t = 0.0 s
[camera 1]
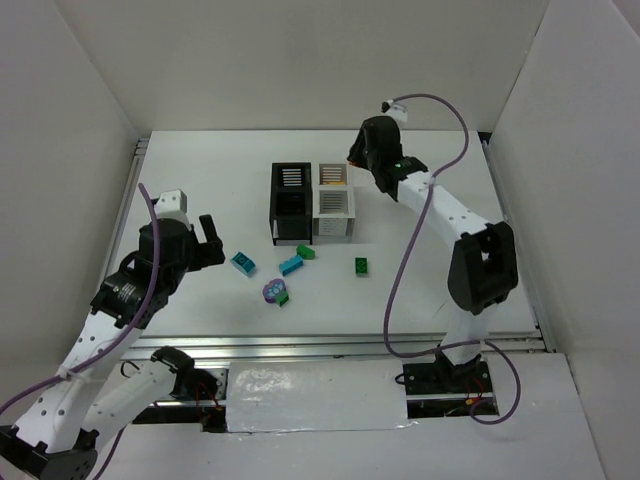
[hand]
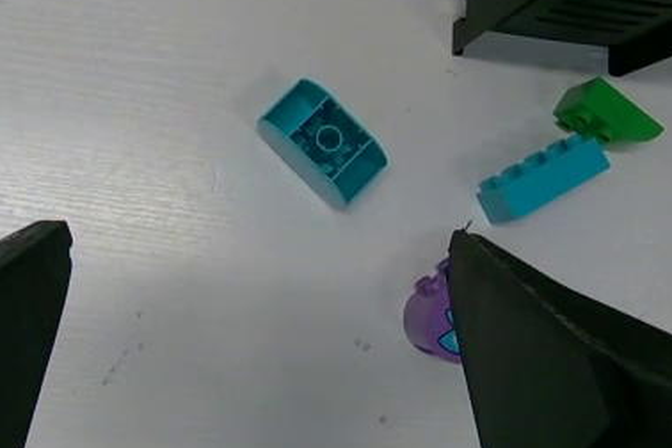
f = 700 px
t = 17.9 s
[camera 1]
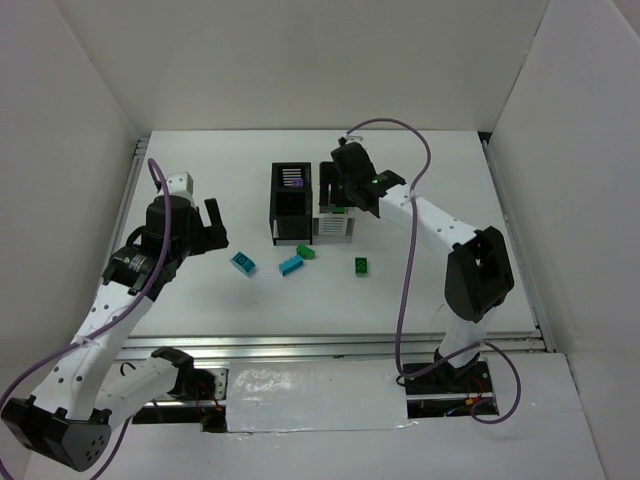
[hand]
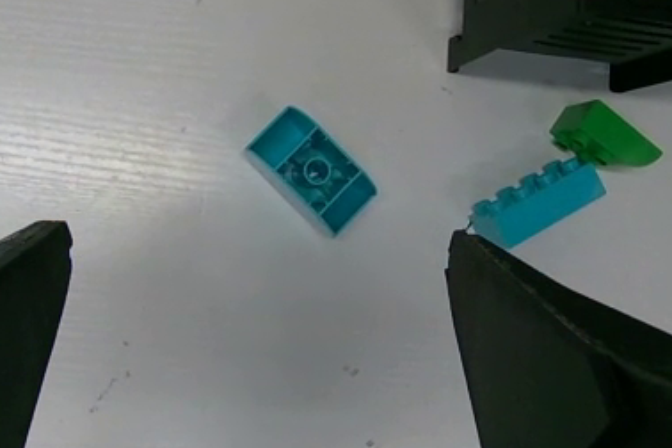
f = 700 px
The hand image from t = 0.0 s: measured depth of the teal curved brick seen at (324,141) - 35 centimeters
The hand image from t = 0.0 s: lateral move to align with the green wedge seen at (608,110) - 18 centimeters to the right
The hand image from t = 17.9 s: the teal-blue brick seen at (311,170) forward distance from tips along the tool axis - 13 centimeters
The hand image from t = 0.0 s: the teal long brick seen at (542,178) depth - 37 centimeters
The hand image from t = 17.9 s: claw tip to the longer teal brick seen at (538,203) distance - 25 centimeters
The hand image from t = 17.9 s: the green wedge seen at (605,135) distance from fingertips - 28 centimeters
